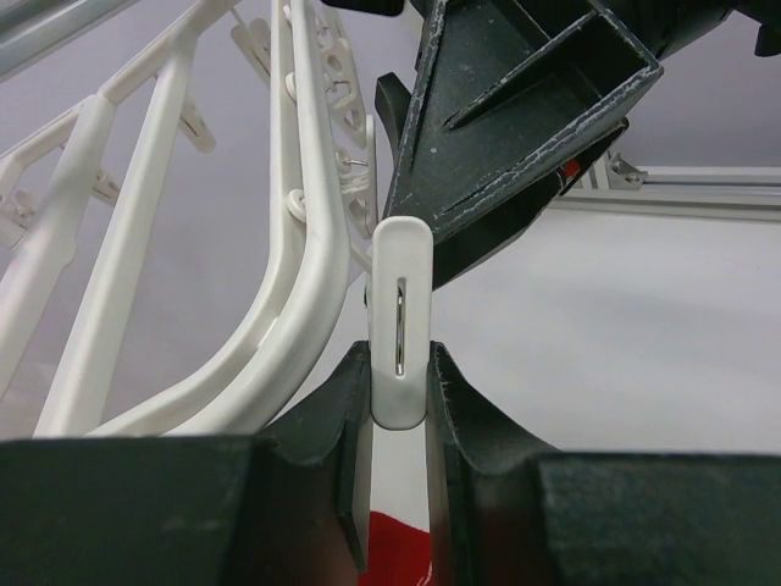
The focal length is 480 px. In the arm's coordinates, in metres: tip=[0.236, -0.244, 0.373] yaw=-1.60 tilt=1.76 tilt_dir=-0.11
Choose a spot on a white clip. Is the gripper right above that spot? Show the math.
White clip: at (400, 305)
Spot straight below the gripper: (399, 355)
Offset right in the image ≈ 0.013 m
Offset up in the image ≈ -0.011 m (measured parallel to the ground, though from here the point appears above the landing spot)
Image right, in the arm's axes = (cos(yaw), sin(yaw)) = (cos(-1.60), sin(-1.60)) = (-0.029, -1.000)
Image up, in the arm's axes = (-sin(yaw), cos(yaw)) = (1.000, -0.029)
Move = offset right · image right + offset up · image up = 0.013 · (-0.029, -1.000) + (-0.011) · (1.000, -0.029) = (-0.011, -0.013) m
New position = tip + move = (0.236, -0.244) + (-0.011, -0.013) = (0.225, -0.257) m
Length of the move = √((-0.011)² + (-0.013)²) = 0.017 m
Lined up (within 0.02 m)? 0.017 < 0.02, so yes
